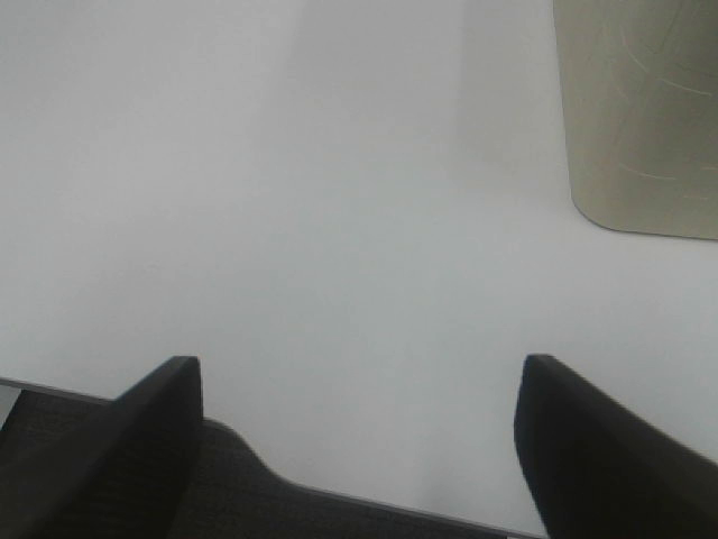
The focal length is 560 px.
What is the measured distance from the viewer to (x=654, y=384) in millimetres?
340

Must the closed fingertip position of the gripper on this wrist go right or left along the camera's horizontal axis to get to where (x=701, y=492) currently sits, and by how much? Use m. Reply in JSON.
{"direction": "right", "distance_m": 0.042}

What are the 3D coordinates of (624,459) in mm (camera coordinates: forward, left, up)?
(80, -37, -29)

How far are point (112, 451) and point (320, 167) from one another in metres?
0.367

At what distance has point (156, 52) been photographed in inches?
20.08

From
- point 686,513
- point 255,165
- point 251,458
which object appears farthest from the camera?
point 255,165

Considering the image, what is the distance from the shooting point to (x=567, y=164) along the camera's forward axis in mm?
435

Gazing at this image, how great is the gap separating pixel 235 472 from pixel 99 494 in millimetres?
260

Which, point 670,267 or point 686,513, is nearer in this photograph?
point 686,513

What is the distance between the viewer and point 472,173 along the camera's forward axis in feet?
1.412

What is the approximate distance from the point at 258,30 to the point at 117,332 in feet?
1.020

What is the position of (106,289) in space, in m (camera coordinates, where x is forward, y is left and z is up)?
(0.379, 0.170, -0.026)

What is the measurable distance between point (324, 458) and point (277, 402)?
1.71 inches

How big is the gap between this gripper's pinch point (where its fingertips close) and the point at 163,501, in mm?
43

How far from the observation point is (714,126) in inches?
11.68

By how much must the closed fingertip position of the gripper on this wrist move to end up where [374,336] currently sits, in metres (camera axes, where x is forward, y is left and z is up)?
(0.238, -0.009, -0.024)

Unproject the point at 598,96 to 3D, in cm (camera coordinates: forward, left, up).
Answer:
(34.6, -14.6, 9.4)

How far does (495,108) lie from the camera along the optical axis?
467 mm

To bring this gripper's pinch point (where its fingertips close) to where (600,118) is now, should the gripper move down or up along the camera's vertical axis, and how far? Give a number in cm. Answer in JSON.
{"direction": "up", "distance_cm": 11.2}

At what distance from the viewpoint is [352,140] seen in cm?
45.0

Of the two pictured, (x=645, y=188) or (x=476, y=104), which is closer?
(x=645, y=188)

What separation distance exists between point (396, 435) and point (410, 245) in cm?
13.2

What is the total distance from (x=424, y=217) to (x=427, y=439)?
15.8cm

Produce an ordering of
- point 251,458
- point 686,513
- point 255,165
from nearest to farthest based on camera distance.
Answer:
point 686,513, point 251,458, point 255,165

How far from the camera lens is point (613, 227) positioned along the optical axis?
1.298 feet

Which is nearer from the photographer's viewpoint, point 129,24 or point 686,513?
point 686,513

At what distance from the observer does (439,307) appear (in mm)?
370
